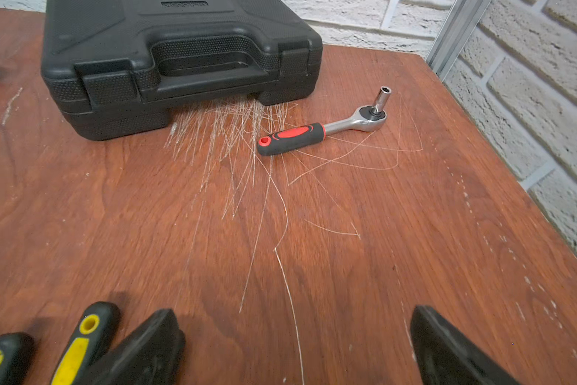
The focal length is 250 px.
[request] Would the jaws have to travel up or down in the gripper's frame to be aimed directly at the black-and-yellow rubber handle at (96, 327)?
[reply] Down
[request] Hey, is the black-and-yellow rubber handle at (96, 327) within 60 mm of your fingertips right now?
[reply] No
